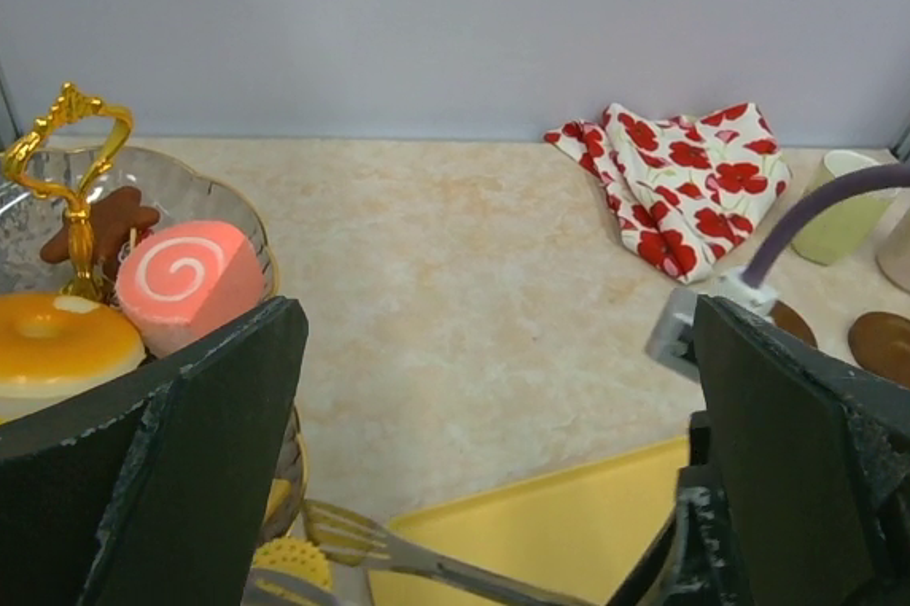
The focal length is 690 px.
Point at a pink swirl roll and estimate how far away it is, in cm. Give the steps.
Pixel: (191, 275)
Edges: (125, 315), (249, 243)
Size in the image = sqrt((249 - 125)^2 + (315 - 243)^2) = 143 px
Real size ≈ 5.6 cm
Distance = focal length * real size / size in the image = 690 * 5.6 / 143 = 27.0 cm
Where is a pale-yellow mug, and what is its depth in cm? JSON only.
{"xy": [829, 239], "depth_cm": 76.1}
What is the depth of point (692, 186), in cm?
82.9
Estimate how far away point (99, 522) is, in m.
0.072
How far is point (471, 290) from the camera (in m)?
0.660
